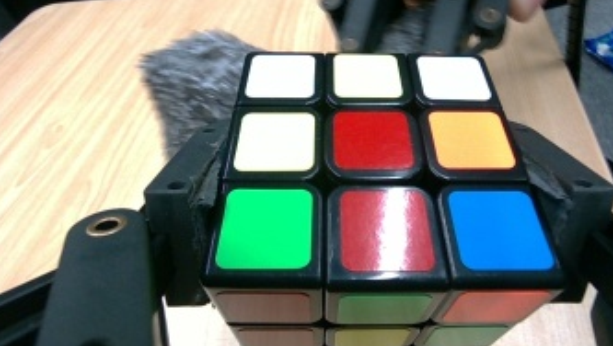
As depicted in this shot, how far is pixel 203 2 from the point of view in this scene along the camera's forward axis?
1.530 ft

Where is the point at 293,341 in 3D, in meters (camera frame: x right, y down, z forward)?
(-0.003, 0.038, 0.092)

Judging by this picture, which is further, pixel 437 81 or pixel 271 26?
pixel 271 26

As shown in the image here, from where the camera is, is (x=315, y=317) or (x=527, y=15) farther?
(x=527, y=15)

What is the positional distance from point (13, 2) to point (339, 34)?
148.8 cm

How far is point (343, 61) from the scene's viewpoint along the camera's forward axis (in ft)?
0.325

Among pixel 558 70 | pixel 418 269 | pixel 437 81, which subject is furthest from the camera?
pixel 558 70

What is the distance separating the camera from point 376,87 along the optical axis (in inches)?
3.65

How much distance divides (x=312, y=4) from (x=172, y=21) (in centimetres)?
16.0

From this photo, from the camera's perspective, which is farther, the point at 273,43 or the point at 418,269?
the point at 273,43

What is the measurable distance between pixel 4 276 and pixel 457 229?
0.987 ft

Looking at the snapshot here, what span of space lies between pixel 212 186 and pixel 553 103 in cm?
27.1

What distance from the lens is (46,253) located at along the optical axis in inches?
10.85

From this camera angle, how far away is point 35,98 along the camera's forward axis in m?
0.402

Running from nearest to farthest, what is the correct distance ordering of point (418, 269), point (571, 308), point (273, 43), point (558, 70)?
point (418, 269), point (571, 308), point (558, 70), point (273, 43)

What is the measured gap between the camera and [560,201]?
74 mm

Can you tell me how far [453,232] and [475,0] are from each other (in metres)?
0.101

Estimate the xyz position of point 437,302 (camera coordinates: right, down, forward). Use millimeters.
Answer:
(24, 24, 72)

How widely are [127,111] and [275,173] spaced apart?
0.319m

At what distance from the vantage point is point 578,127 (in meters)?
0.250

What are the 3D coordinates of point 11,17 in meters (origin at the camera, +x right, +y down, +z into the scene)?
(-0.913, -0.485, 1.284)

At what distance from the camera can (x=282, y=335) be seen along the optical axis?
89mm

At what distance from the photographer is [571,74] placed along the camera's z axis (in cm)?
28.5
